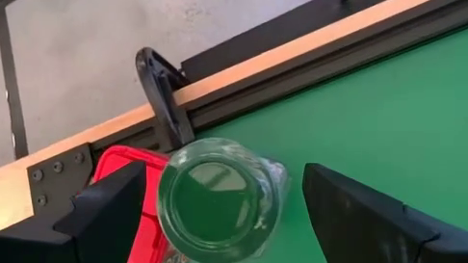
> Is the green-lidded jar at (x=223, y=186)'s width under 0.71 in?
Nope.
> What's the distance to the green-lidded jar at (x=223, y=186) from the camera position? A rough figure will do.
4 in.
